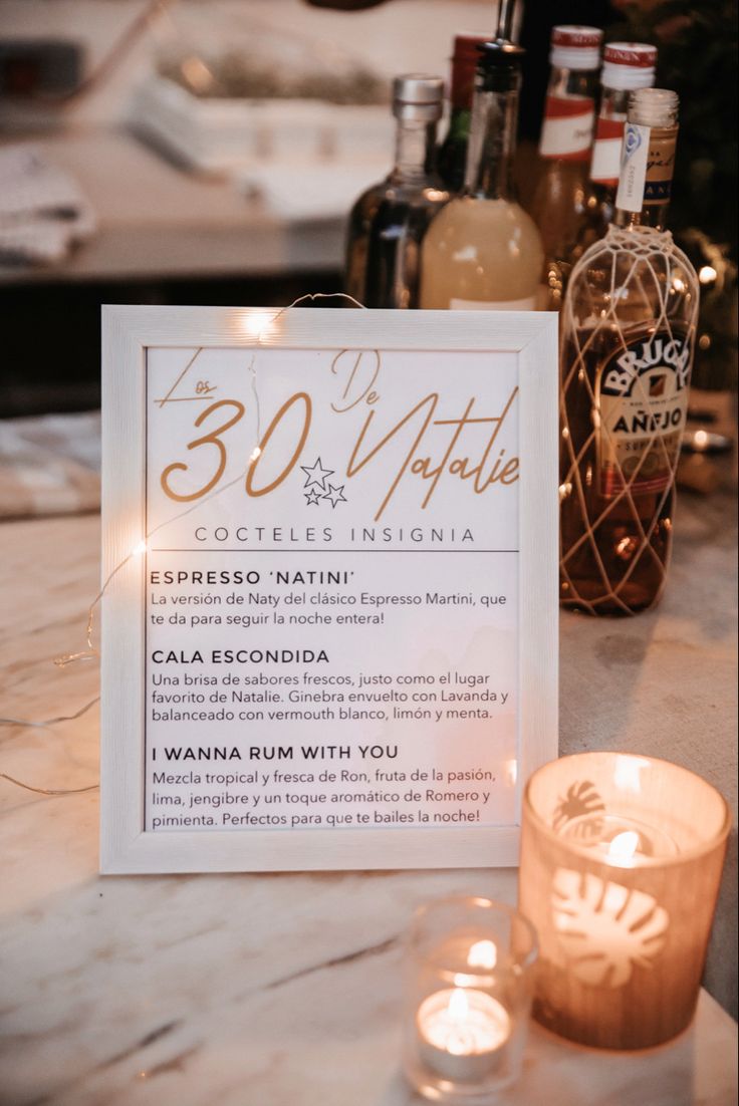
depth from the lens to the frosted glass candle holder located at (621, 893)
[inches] 27.9 inches
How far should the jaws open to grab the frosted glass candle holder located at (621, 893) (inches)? 3.2 inches
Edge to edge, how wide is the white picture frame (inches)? 8.5 inches
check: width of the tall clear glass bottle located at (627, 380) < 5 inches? yes
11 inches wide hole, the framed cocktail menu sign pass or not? yes
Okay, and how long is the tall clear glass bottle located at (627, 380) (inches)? 11.5 inches
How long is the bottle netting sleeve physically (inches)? 8.4 inches
